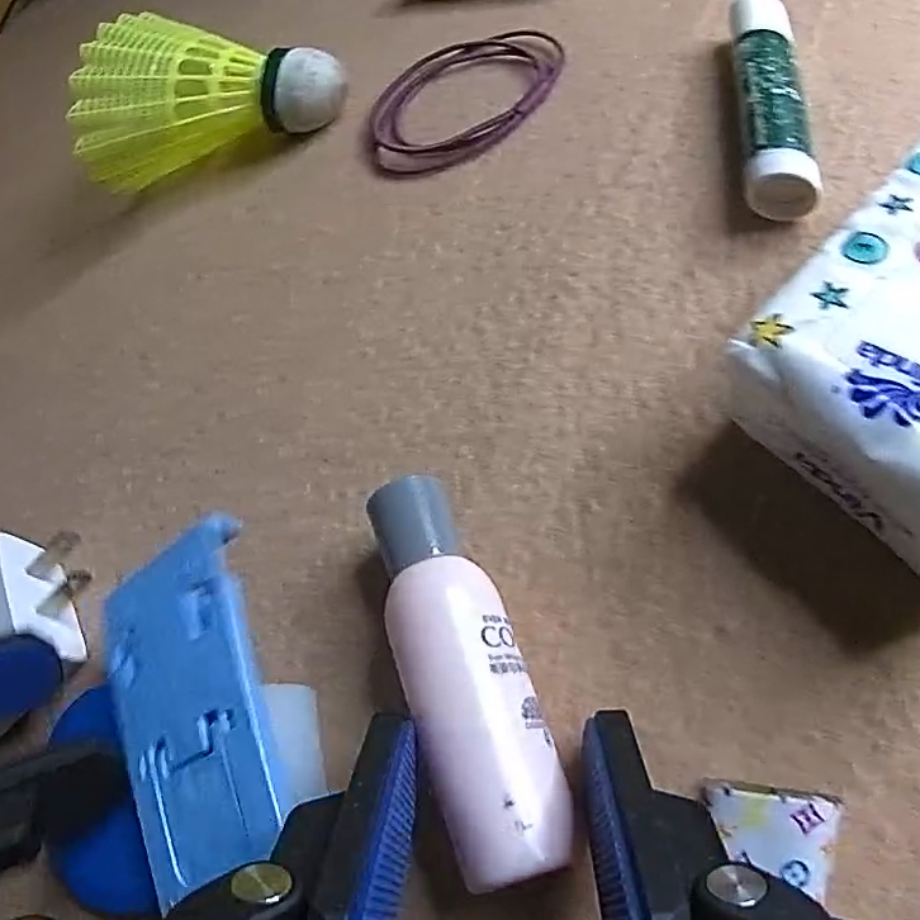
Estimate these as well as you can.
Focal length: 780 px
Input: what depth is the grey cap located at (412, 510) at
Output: around 13.5 centimetres
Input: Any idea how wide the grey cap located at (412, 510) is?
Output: around 1.4 centimetres
